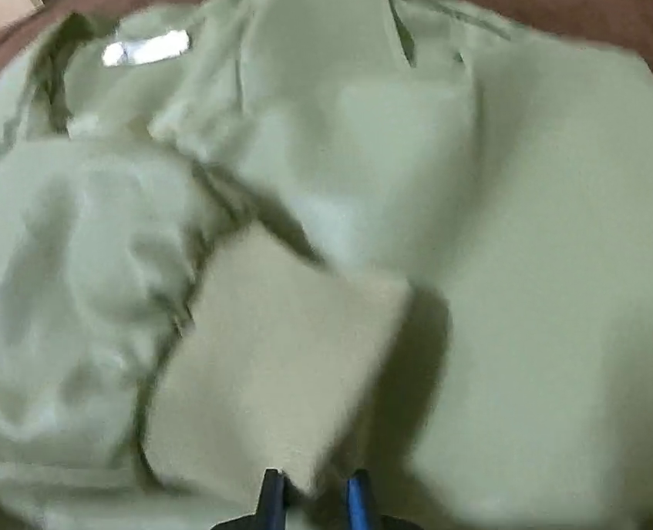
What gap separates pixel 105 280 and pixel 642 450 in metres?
0.18

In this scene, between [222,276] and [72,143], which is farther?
[72,143]

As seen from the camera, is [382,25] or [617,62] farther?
[382,25]

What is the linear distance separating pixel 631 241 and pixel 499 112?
0.07 metres

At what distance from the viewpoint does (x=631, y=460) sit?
10.8 cm

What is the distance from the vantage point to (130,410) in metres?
0.13

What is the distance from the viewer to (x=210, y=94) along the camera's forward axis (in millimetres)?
231

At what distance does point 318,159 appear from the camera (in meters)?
0.17

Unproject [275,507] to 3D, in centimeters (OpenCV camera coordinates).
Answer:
(-1.1, 5.3, 9.4)

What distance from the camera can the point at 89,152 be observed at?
17.9cm

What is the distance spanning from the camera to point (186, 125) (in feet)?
0.71

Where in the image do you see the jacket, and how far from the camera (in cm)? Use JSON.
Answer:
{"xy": [546, 252], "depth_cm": 14.6}

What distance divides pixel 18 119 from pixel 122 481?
22.8 cm

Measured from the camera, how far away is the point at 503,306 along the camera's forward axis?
0.465 ft

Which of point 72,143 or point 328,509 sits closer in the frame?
point 328,509

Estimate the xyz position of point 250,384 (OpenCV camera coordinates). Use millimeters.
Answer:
(-21, 33, 127)

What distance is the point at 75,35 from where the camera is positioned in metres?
0.28

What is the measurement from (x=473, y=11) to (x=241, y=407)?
9.95 inches
